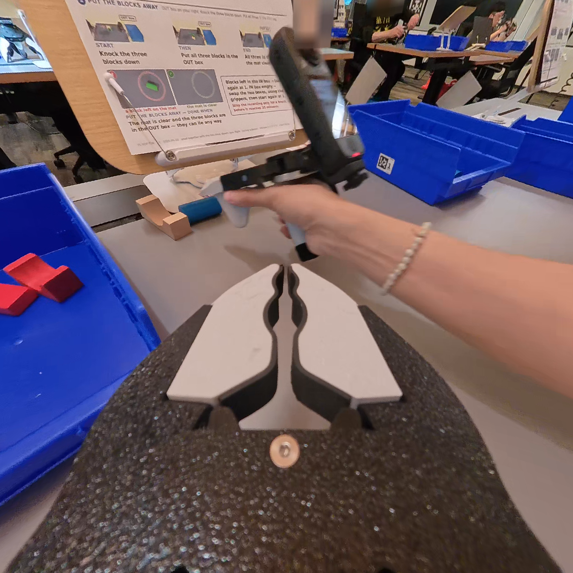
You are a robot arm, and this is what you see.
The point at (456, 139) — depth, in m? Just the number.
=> 0.546
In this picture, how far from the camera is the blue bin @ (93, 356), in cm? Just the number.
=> 23.5
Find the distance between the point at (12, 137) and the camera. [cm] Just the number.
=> 235.6
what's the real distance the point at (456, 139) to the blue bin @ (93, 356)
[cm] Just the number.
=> 76.7
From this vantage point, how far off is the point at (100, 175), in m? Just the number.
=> 1.906
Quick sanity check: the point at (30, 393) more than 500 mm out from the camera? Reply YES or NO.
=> NO
